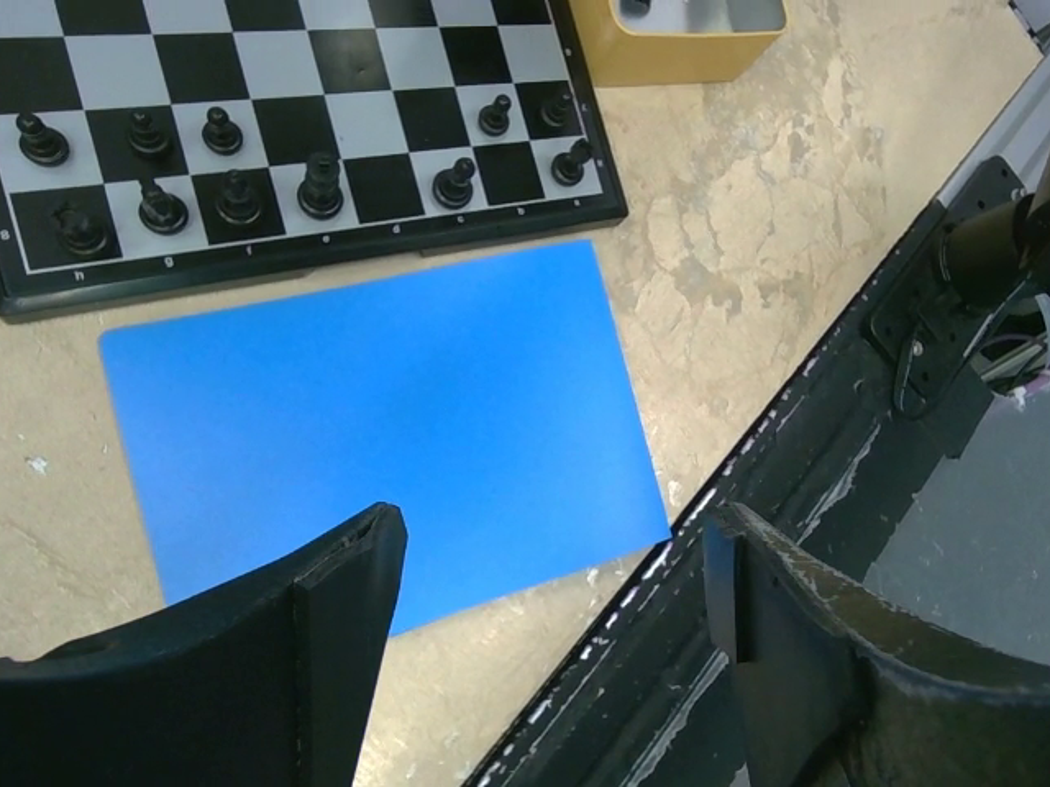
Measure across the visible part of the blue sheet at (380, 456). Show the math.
Real size ≈ 22.5 cm
Edges: (140, 503), (635, 408)
Size in the image = √((635 − 140)² + (503 − 408)²) = 504 px
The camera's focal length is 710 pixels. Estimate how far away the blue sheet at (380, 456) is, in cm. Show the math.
Distance = focal length × real size ÷ size in the image = 710 × 22.5 ÷ 504 = 31.7 cm
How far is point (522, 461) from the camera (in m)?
0.345
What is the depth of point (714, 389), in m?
0.405
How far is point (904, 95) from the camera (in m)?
0.501
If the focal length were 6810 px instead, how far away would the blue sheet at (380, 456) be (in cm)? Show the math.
Distance = focal length × real size ÷ size in the image = 6810 × 22.5 ÷ 504 = 304.0 cm
